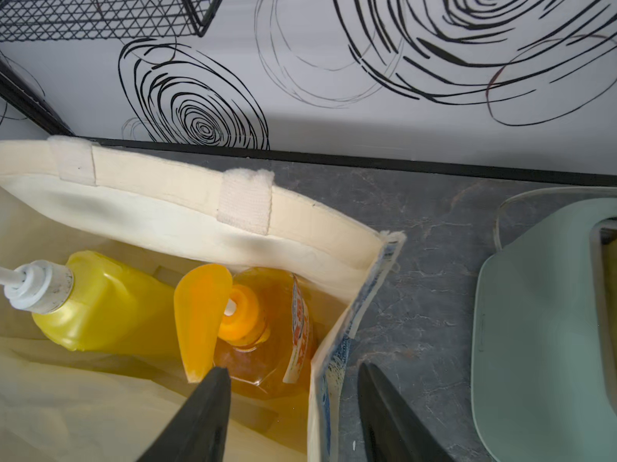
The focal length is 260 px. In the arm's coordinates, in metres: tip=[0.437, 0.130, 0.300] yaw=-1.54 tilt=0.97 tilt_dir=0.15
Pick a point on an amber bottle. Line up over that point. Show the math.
Amber bottle: pixel (262, 351)
Spot straight below the gripper: (301, 378)
Error right in the image: about -0.038 m
Error up in the image: about 0.015 m
Image right, in the arm's axes = (cos(yaw), sin(yaw)) = (cos(-1.54), sin(-1.54)) = (0.031, -1.000)
Image up, in the arm's axes = (-sin(yaw), cos(yaw)) = (1.000, 0.031)
Move = error right * image right + error up * image up = -0.038 * (0.031, -1.000) + 0.015 * (1.000, 0.031) = (0.014, 0.038) m
Goal = tip + move = (0.437, 0.130) + (0.014, 0.038) = (0.451, 0.168) m
Distance to move = sqrt(0.014^2 + 0.038^2) = 0.040 m
Lined up before moving (within 0.02 m)? 0.040 >= 0.02, so no
